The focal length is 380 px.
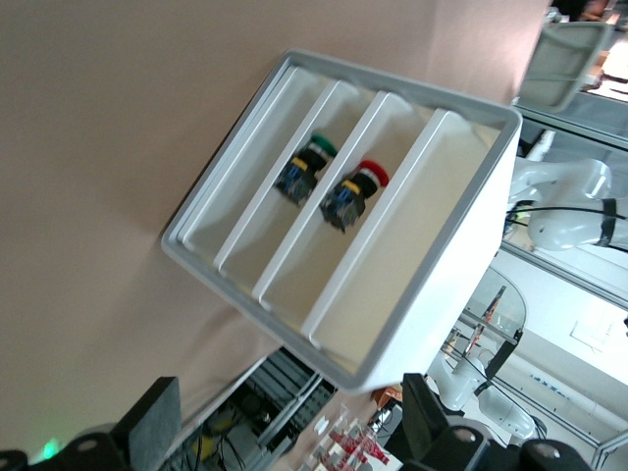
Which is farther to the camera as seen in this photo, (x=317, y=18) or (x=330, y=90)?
(x=317, y=18)

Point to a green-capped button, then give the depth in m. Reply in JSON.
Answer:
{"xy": [306, 169], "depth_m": 0.409}

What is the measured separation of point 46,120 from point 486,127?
37.7 centimetres

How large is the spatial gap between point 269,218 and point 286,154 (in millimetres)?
73

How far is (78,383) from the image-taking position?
0.46 m

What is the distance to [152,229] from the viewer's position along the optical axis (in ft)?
1.42

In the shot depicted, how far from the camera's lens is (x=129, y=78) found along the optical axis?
13.23 inches

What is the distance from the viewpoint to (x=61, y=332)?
0.41 m

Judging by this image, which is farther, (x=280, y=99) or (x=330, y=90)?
(x=280, y=99)

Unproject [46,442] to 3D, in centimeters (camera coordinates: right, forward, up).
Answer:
(-33.0, 46.1, -24.7)

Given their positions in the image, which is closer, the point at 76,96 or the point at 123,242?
the point at 76,96

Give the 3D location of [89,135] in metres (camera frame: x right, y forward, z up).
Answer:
(-0.202, 0.335, 0.092)

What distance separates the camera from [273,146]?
467 mm

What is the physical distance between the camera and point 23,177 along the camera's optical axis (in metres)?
0.31

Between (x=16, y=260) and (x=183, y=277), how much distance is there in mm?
196

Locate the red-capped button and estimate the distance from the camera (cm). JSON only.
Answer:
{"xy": [355, 191], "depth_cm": 38.6}

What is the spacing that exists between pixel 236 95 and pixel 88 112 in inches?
6.34

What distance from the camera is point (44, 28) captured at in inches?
10.88

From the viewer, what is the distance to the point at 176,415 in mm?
147
